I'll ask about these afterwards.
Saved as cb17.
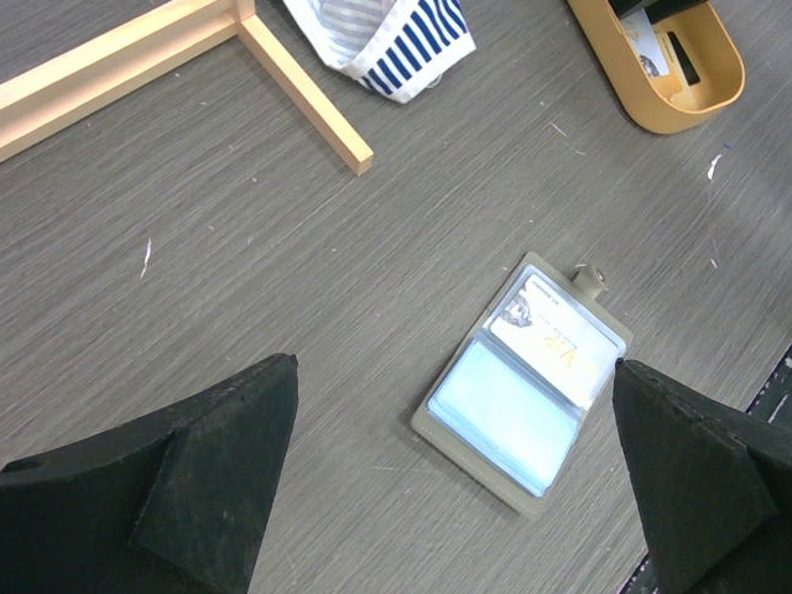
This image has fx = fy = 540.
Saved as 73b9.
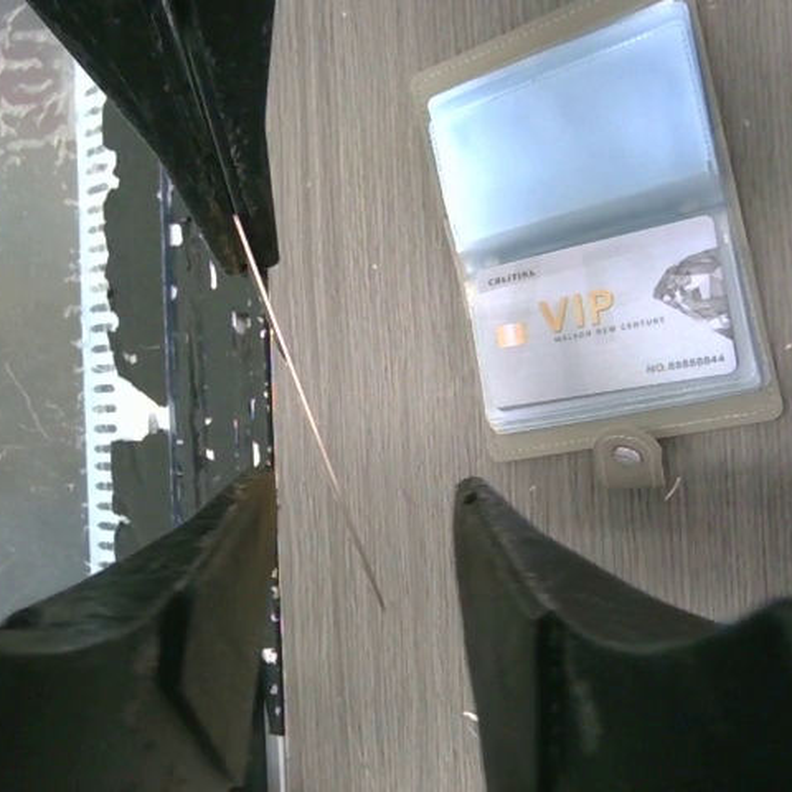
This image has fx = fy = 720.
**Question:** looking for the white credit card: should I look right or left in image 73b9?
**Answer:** right

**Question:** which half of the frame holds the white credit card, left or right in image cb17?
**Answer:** right

